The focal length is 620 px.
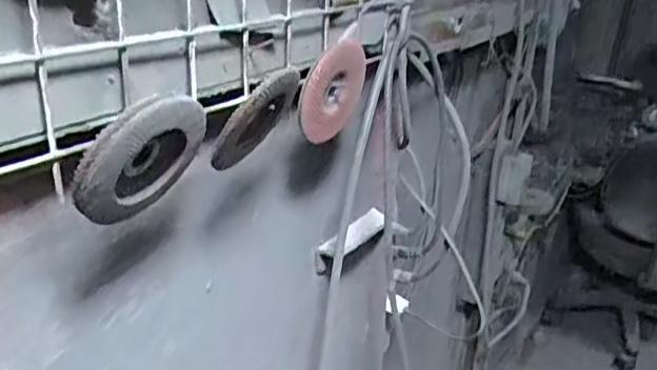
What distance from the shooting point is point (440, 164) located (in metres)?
0.76

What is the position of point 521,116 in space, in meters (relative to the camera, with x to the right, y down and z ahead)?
(0.380, -0.135, 1.223)

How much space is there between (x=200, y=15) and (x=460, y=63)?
606mm

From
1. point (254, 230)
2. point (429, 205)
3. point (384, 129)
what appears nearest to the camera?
point (254, 230)

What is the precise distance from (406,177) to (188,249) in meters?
0.32

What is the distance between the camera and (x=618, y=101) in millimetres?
1704

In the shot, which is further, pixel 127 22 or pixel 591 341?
pixel 591 341

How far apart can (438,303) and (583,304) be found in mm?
780

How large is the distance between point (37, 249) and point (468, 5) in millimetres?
736

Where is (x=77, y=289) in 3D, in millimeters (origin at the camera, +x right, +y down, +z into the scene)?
(-182, 76, 451)

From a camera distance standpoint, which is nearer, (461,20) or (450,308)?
(461,20)

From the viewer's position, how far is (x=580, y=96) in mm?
1658

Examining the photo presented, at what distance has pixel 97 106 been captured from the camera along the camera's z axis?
37.8cm

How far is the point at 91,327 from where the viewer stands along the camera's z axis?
0.48 metres

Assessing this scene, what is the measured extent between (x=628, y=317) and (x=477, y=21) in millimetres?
1314

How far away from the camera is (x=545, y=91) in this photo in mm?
1556

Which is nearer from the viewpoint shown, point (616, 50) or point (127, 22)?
point (127, 22)

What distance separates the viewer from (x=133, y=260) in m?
0.49

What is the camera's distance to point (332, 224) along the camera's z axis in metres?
0.70

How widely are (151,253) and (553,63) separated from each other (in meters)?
1.23

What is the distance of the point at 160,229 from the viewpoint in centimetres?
50.4

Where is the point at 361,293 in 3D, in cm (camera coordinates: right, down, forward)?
(4.4, 14.4, 82.3)

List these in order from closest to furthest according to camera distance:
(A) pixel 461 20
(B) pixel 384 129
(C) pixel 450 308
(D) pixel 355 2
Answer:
1. (D) pixel 355 2
2. (B) pixel 384 129
3. (A) pixel 461 20
4. (C) pixel 450 308
